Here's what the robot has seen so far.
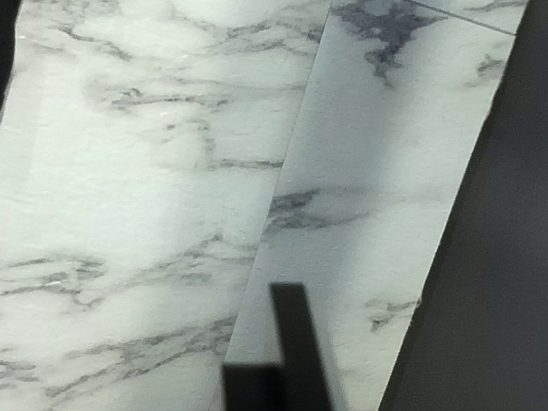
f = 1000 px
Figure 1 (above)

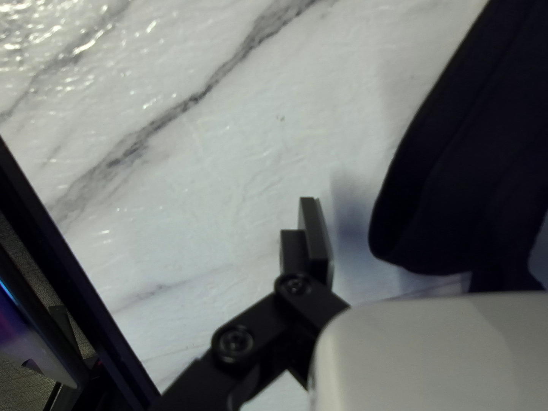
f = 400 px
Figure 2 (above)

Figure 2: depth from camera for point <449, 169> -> 7.3 in
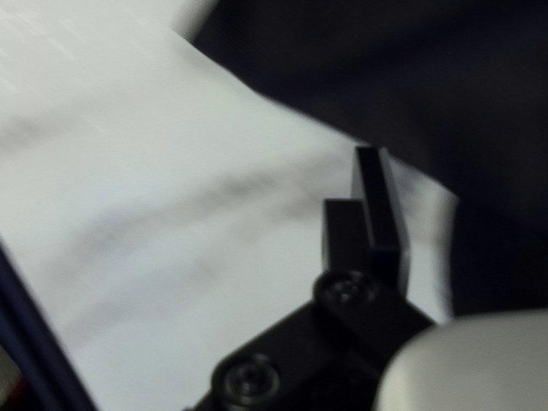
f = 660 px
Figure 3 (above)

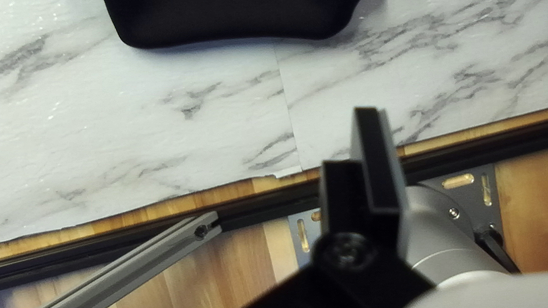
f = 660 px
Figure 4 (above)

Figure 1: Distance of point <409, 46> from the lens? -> 23.9 in
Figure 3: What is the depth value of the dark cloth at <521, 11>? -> 8.7 in
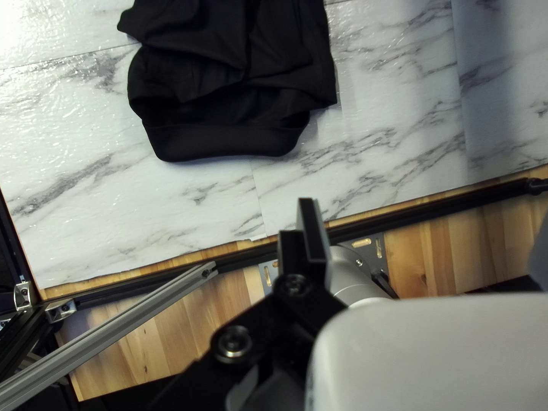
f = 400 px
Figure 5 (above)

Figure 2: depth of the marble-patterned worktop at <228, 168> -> 7.1 in
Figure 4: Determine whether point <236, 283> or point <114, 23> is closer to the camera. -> Point <114, 23>
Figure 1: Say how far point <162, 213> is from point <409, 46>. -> 7.3 in
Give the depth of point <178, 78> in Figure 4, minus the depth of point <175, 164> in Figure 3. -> 10.5 in
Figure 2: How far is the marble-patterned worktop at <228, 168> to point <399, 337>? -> 4.9 in
